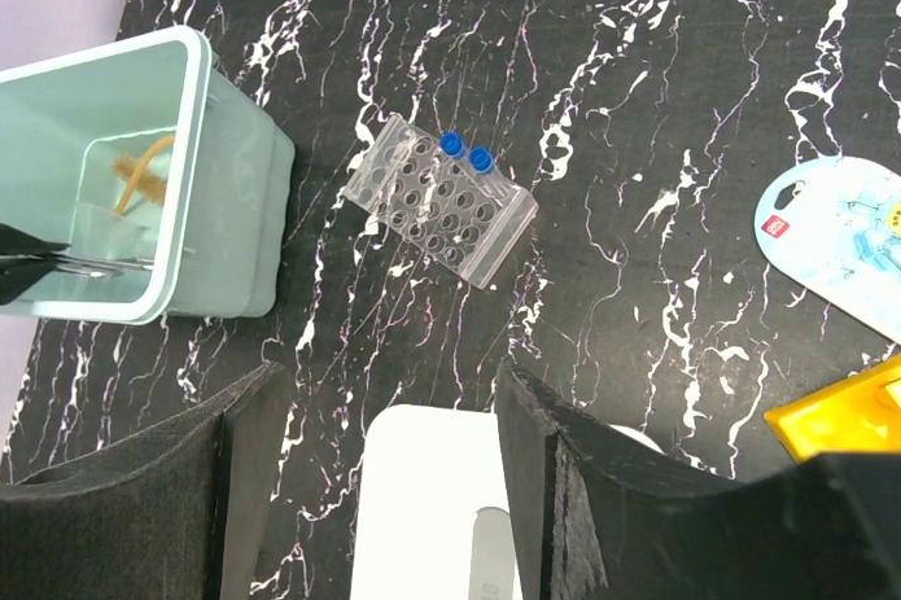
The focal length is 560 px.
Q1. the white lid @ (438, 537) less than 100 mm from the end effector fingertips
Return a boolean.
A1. False

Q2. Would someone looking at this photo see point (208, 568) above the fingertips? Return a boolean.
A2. False

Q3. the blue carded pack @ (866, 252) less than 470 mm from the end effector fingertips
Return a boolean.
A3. True

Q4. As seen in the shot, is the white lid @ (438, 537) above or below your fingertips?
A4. Below

